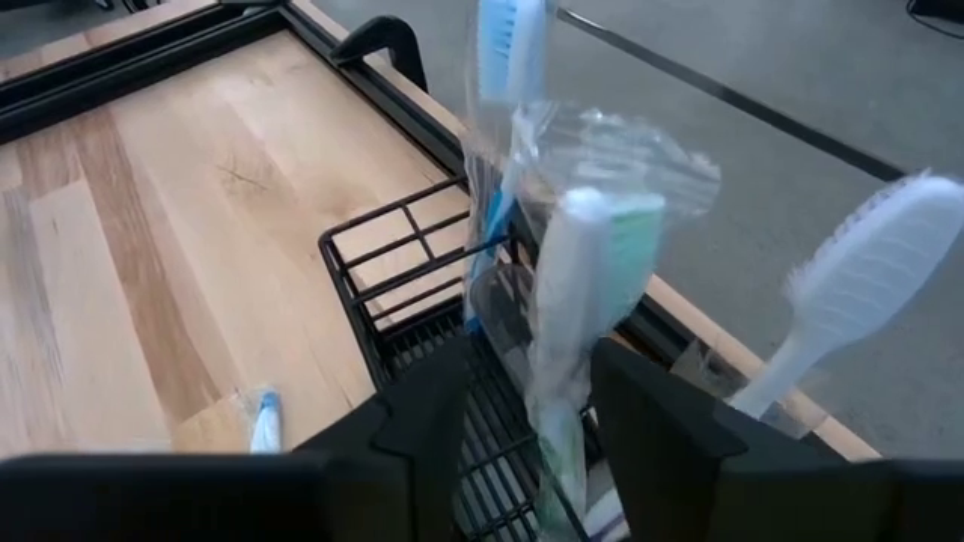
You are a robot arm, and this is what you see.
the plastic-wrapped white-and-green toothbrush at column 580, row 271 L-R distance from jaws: right: 9mm
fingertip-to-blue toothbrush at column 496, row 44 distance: 78mm
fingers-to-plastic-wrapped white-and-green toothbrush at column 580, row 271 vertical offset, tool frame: up: 22mm
